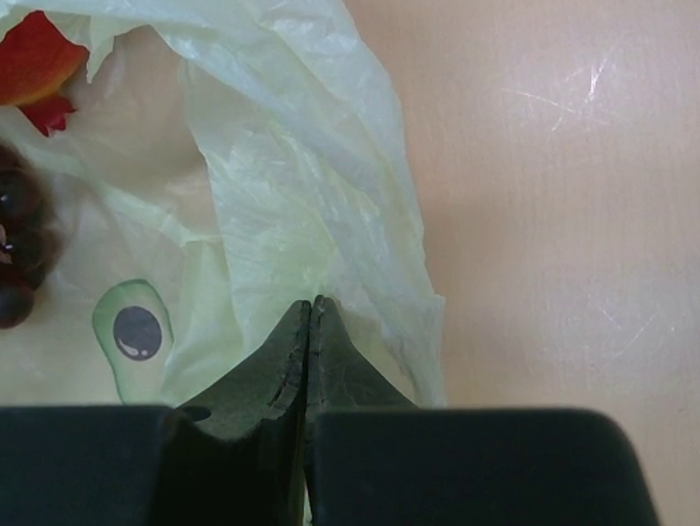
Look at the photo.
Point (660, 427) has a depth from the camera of 18.6 cm.
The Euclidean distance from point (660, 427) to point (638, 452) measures 1.1 cm.
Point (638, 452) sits 18.8 cm from the camera.
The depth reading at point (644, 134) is 17.3 cm.
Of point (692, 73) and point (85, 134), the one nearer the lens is point (692, 73).
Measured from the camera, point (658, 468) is 18.8 cm away.
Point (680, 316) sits 17.9 cm from the camera.
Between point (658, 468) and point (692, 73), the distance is 13.0 cm.
